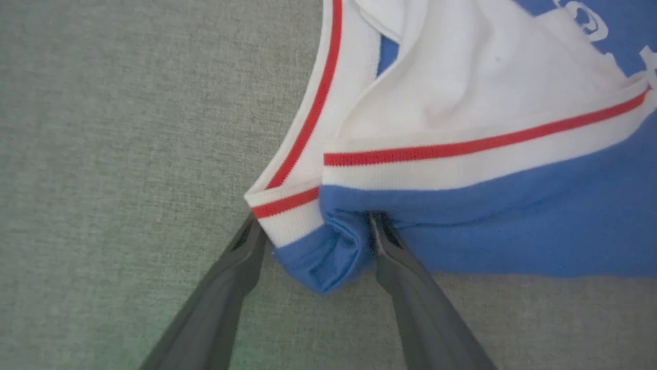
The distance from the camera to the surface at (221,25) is 110 millimeters.
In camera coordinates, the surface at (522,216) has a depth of 98 millimeters.
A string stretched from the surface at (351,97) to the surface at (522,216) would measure 83 millimeters.
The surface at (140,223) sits 87 millimeters from the camera.
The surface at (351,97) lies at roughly 105 millimeters from the camera.
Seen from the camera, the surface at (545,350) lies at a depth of 99 millimeters.
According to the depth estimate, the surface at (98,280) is 83 millimeters from the camera.
